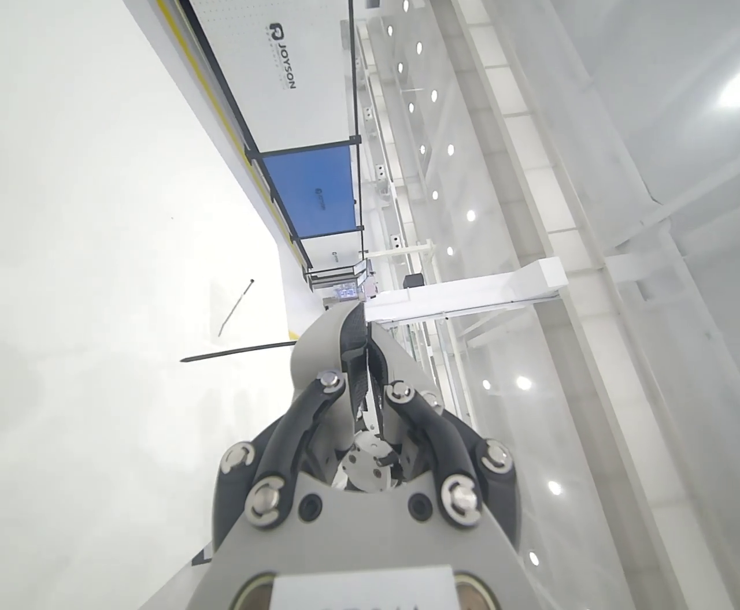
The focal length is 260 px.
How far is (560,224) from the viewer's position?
9.401 feet

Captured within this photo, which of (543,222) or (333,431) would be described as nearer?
(333,431)

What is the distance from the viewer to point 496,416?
3.86 metres

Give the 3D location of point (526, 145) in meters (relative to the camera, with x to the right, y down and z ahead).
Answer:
(2.016, -1.997, 3.151)

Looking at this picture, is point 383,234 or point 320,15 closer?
point 320,15

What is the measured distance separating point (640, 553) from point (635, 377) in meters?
1.60

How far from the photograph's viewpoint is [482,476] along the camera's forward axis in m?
0.07

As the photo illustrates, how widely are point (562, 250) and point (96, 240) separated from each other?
3.54 meters

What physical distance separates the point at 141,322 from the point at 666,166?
3641 millimetres

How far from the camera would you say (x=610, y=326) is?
8.394ft

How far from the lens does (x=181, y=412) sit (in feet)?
0.89

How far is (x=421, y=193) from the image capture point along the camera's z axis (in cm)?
491.6

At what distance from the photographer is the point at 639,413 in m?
2.35

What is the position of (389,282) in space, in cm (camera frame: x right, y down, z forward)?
(51.1, -45.1, 456.2)

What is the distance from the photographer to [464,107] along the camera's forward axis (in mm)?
3911

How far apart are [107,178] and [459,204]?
4.56 metres

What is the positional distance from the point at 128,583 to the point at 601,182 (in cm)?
393.7

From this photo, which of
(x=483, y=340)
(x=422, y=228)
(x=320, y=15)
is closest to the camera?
(x=320, y=15)

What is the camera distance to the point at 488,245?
11.933ft

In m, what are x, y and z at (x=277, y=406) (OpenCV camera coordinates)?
(-0.171, 0.201, 0.525)

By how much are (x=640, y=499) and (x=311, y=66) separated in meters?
4.08

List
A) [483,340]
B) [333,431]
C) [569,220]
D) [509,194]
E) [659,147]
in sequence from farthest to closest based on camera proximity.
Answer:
[483,340] > [509,194] > [569,220] > [659,147] > [333,431]

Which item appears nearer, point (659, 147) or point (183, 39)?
point (183, 39)
